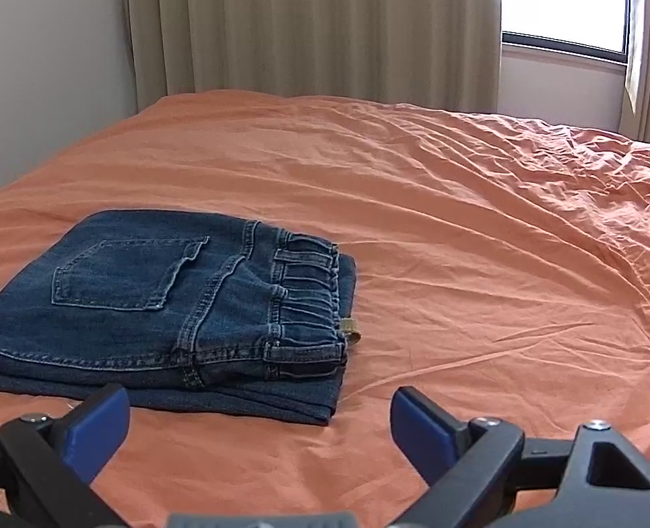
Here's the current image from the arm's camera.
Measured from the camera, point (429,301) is 48.6 cm away.
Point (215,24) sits 170.5 cm from the camera.
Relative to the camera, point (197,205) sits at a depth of 63.5 cm.
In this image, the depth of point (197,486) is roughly 29.2 cm.
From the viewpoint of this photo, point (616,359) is 40.3 cm away.
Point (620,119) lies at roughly 173.1 cm from the camera.
